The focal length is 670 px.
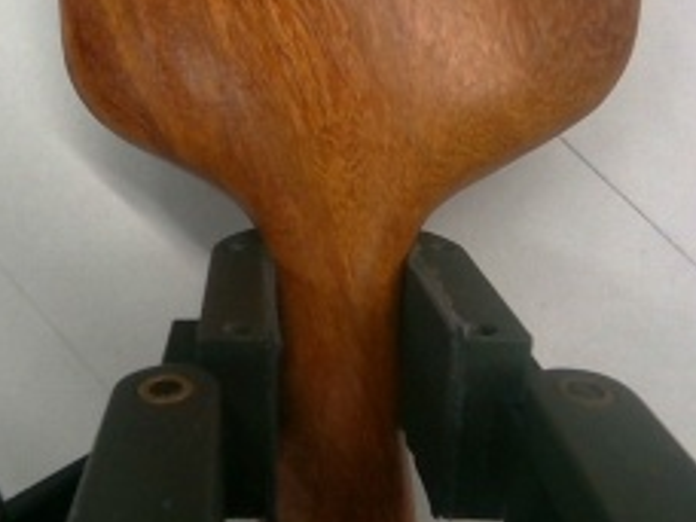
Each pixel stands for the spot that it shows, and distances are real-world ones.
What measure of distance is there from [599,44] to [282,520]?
2.81 inches

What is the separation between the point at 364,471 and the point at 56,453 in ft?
0.22

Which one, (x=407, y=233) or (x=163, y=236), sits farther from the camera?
(x=163, y=236)

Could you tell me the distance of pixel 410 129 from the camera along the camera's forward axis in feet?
0.27

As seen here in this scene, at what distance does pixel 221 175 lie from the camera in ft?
0.27

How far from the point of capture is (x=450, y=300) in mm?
78

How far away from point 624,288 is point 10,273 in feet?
0.37

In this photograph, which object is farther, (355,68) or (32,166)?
(32,166)

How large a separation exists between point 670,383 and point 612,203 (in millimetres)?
33

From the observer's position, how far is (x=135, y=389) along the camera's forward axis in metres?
0.07

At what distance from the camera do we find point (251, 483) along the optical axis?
0.07 m

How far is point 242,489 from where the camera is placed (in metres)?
0.07

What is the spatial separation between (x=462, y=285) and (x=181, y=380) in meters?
0.04

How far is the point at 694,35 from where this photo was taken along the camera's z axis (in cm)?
12.9

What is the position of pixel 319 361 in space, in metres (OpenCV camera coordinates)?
(-0.004, 0.013, 0.083)

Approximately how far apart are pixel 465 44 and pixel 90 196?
7.6cm

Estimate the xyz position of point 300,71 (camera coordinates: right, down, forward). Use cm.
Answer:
(-0.6, -2.3, 8.0)

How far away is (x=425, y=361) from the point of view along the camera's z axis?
0.08 metres

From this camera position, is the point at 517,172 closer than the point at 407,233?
No

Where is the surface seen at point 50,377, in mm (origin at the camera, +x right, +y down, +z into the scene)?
(-56, 22, 119)

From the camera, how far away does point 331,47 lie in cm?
8.0
